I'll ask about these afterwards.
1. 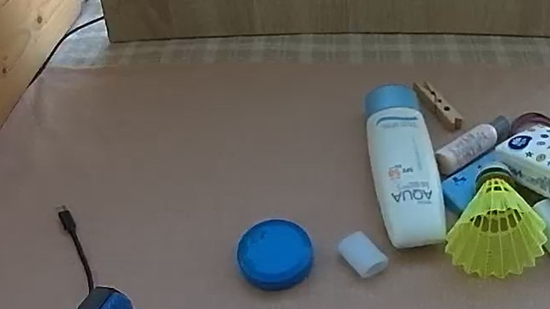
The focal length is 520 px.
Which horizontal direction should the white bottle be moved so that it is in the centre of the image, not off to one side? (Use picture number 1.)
left
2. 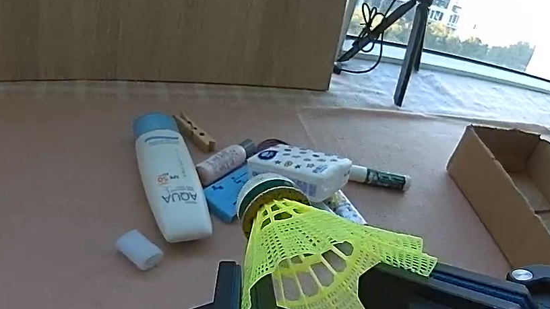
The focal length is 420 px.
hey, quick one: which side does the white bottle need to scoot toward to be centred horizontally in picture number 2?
right
